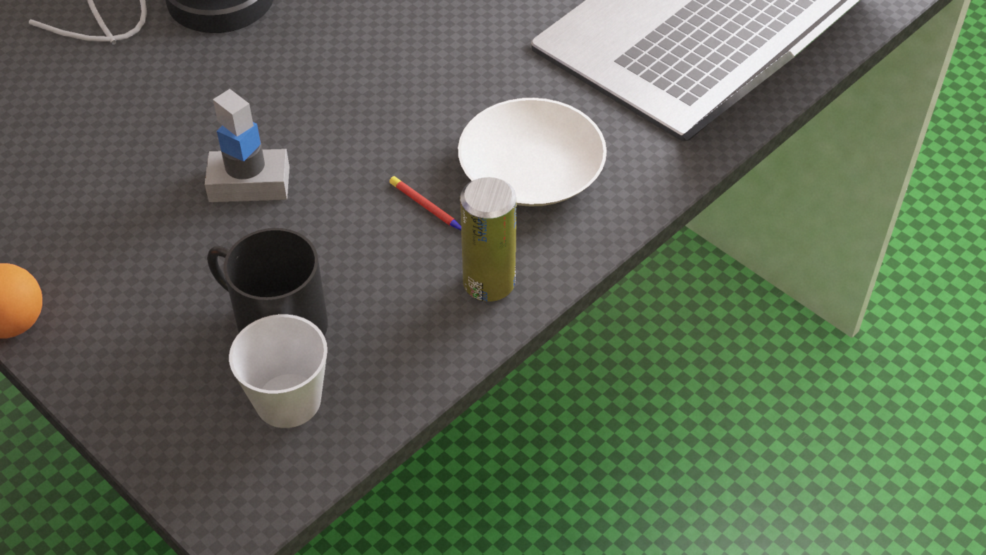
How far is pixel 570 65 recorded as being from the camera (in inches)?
62.24

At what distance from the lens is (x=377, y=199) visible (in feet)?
4.81

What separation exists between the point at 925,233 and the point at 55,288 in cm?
158.4

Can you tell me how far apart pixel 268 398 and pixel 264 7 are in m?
0.61

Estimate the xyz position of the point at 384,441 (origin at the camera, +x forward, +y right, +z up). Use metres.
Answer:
(1.271, -0.101, -0.152)

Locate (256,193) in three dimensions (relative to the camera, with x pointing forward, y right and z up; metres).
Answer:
(1.455, -0.252, 0.090)

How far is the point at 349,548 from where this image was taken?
202.2cm

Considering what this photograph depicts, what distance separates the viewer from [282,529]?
1213mm

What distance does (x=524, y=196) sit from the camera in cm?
146.2

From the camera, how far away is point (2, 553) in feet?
6.62

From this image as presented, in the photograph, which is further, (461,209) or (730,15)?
(730,15)

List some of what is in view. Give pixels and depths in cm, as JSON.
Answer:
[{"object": "laptop", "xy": [682, 51], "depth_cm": 159.4}, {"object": "cube", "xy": [239, 142], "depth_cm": 139.7}]

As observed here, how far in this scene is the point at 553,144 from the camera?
1510 millimetres

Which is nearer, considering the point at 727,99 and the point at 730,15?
the point at 727,99

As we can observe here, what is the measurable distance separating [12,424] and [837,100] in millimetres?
1363

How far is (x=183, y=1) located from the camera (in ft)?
5.32

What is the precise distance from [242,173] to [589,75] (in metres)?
0.42

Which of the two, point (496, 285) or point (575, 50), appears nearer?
point (496, 285)
